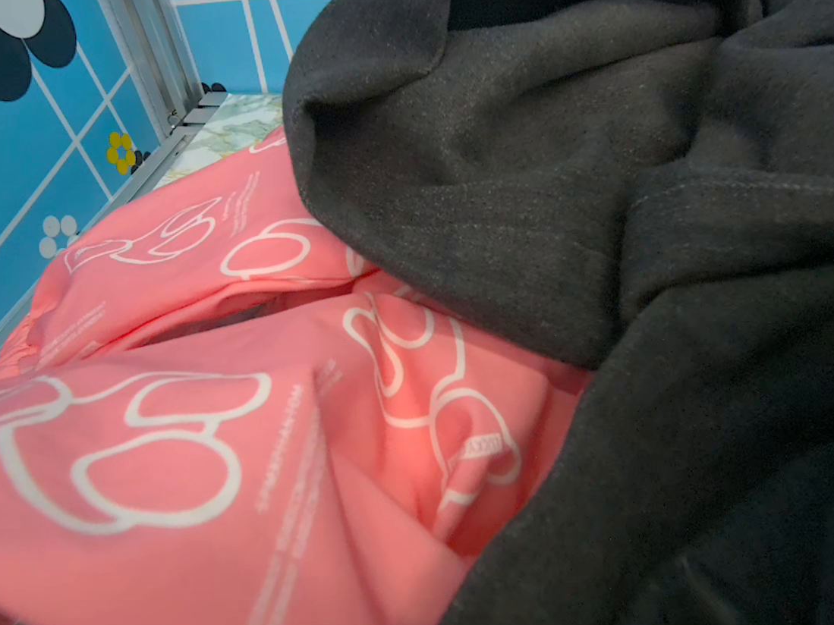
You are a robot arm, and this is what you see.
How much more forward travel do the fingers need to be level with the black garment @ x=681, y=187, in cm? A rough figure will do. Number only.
6
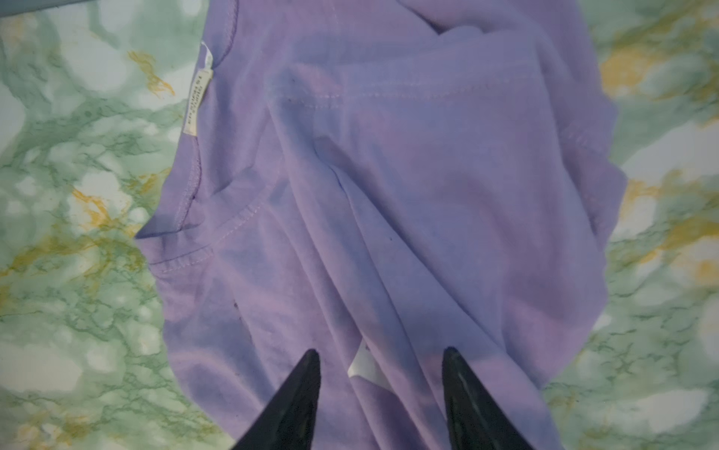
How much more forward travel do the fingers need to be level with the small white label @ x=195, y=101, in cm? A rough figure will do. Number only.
11
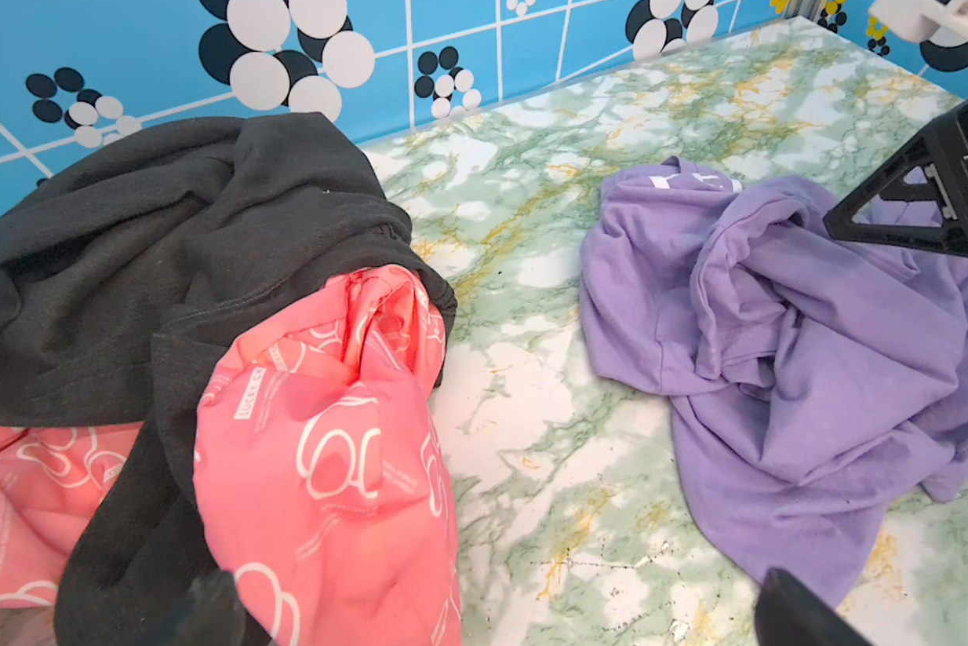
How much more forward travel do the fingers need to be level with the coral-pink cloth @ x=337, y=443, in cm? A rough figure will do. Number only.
8
